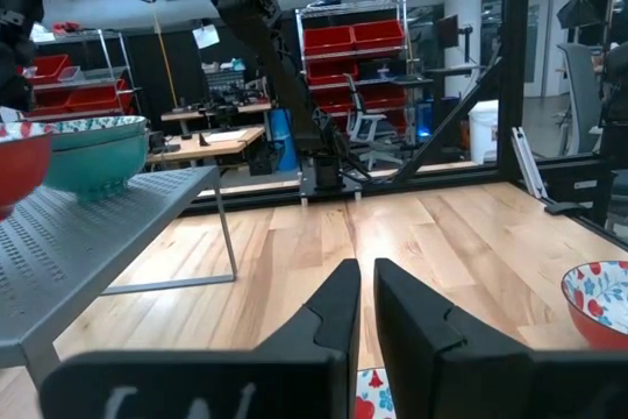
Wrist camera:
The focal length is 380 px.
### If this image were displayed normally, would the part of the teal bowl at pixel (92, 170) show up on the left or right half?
left

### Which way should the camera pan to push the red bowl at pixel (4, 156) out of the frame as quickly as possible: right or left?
right

